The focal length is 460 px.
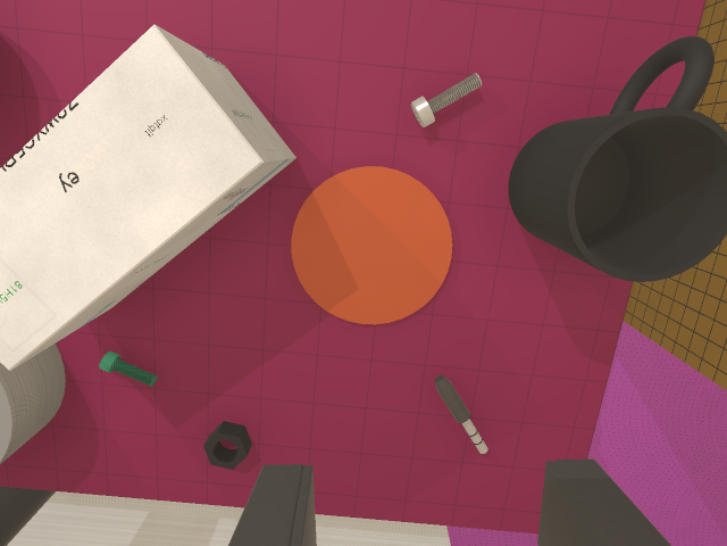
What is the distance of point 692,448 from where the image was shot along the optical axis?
1.19 m

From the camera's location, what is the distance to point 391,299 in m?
0.29

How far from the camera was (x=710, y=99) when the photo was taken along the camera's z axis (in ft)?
2.33

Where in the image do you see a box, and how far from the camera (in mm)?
(123, 187), 187 mm

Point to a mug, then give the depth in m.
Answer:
[633, 179], 0.262 m

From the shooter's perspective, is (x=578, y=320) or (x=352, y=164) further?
(x=578, y=320)

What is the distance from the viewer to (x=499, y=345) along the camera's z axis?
298 millimetres

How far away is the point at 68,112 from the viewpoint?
0.18 m

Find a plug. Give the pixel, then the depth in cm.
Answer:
[459,411], 29.9 cm

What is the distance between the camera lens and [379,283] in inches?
11.19

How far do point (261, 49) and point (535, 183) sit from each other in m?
0.16

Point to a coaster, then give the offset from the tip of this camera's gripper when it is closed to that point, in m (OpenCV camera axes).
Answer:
[372,245], offset (-0.005, -0.052, 0.207)

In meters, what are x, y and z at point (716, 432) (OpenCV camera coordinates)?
(0.900, 0.407, 1.176)

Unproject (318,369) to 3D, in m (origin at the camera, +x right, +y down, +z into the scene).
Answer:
(-0.030, 0.063, 0.304)

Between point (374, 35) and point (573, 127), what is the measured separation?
0.12 m

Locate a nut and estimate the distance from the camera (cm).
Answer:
(224, 453), 31.5 cm

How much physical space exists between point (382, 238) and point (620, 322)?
0.531ft

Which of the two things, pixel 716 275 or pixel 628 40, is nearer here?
pixel 628 40

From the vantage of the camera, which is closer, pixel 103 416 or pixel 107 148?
pixel 107 148

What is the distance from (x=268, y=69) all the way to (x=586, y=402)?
28.8cm

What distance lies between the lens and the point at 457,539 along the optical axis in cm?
127.1

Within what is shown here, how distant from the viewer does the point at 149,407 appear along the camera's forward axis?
0.31 meters

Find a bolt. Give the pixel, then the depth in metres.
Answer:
(443,99), 0.249 metres
